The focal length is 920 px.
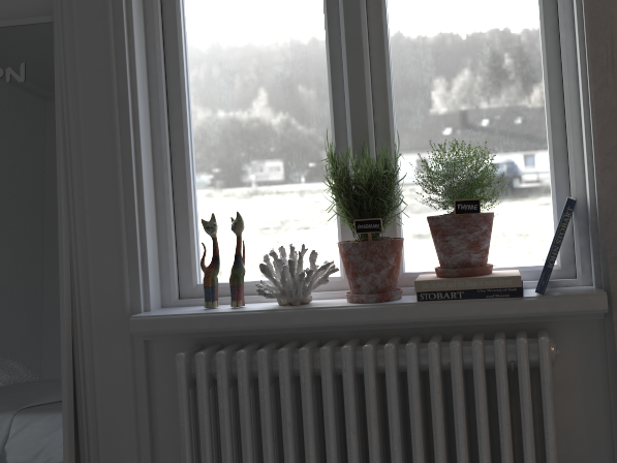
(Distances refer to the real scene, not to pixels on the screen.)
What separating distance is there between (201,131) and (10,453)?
0.88 m

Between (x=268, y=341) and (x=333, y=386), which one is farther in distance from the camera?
(x=268, y=341)

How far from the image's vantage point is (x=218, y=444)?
85.4 inches

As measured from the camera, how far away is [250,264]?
7.60 feet

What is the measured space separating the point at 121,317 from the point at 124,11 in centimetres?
73

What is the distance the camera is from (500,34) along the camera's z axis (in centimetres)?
215

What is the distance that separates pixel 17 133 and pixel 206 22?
0.53m

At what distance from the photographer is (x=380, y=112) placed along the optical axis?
2.20 metres

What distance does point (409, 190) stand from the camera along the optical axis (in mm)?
2218

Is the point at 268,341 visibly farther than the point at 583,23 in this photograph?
Yes

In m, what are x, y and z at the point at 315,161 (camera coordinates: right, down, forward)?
(0.02, -0.17, 2.27)

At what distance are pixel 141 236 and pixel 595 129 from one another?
1.10m

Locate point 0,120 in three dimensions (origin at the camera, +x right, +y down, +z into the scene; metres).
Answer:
(-0.74, -0.27, 2.28)

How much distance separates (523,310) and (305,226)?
60 cm

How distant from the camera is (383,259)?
2064 mm

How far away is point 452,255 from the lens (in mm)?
2031

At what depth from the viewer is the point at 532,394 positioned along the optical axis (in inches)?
80.9

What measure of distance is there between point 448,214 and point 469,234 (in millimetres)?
76

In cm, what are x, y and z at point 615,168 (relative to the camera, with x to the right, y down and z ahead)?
(65, -13, 191)

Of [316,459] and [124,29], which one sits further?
[124,29]

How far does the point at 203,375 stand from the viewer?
2088 mm
